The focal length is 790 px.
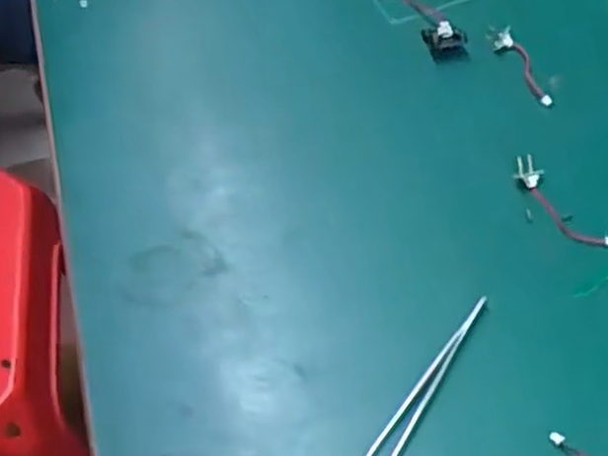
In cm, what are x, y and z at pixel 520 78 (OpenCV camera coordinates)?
(12.3, -8.5, 45.4)

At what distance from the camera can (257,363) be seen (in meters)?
0.36

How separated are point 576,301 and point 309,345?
0.12m

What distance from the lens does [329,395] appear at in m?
0.35

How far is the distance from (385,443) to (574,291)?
11.9 centimetres

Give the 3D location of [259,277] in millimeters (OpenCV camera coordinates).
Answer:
(-22, 24, 385)

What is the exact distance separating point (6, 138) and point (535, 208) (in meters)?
1.43

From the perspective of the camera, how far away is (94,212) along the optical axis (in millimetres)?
409

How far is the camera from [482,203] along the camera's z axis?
1.318ft

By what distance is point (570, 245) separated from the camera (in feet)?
1.27

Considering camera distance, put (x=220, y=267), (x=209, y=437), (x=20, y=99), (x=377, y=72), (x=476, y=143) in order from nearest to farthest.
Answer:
(x=209, y=437) < (x=220, y=267) < (x=476, y=143) < (x=377, y=72) < (x=20, y=99)

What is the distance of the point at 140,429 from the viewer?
341mm

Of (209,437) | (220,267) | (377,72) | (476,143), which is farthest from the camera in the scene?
(377,72)

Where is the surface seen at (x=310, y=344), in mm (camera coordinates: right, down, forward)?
(3, 54, 363)

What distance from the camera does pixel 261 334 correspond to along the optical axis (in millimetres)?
367

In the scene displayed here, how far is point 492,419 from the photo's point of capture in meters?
0.33

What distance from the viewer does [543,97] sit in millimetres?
443

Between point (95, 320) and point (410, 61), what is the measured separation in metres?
0.25

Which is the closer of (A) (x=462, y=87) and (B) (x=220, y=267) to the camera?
(B) (x=220, y=267)

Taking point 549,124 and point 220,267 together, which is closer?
point 220,267

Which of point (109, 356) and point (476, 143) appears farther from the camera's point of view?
point (476, 143)

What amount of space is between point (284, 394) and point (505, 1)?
29.2cm

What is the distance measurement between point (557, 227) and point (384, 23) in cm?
17.8
